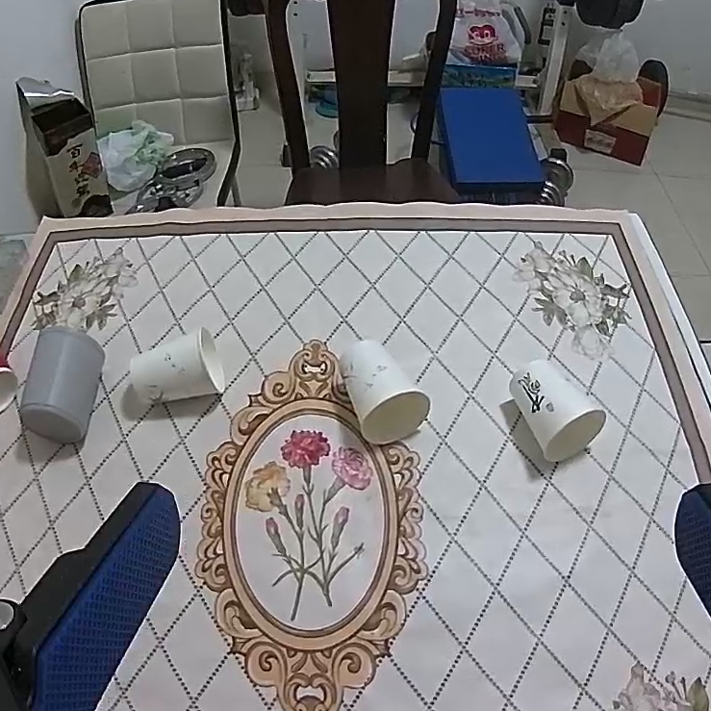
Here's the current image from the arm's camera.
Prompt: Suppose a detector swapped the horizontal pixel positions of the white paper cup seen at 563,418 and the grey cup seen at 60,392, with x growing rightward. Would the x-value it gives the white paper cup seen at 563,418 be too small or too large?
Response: Too small

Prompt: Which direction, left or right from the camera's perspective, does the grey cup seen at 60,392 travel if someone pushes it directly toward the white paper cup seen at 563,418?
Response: Right

